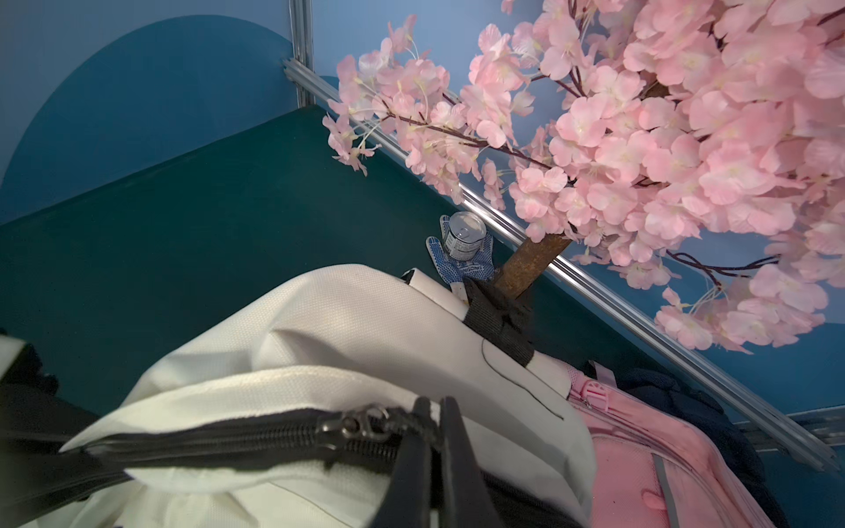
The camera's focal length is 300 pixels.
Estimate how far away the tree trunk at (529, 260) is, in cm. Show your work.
Actual size ≈ 5.2 cm
Edge pixels: (517, 249), (542, 272)
Size in pixels = √((542 - 517)² + (272 - 249)²) = 34 px
Distance from the camera = focal length × actual size / size in pixels = 300 × 5.2 / 34 = 45.9 cm
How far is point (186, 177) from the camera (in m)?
0.583
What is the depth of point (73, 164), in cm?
49.4
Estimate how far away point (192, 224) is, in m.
0.528
